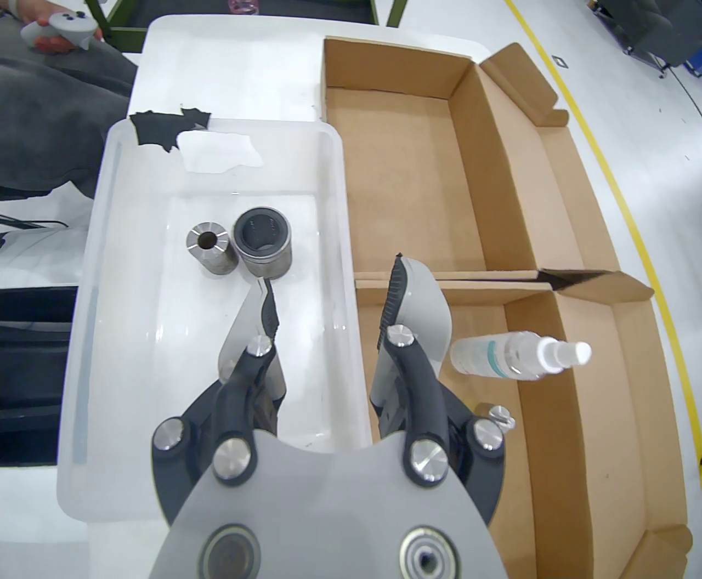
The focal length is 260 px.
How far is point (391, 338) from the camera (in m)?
0.088
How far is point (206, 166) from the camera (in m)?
0.267
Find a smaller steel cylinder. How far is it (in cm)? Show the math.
Position in the image: (210, 250)
Endpoints: (193, 227), (234, 268)
Span in the image = sqrt((234 - 193)**2 + (268 - 227)**2) = 58 px
Actual span ~ 5.7 cm
Distance = focal length * actual span / span in the image = 260 * 5.7 / 58 = 25.6 cm
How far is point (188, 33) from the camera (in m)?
0.373
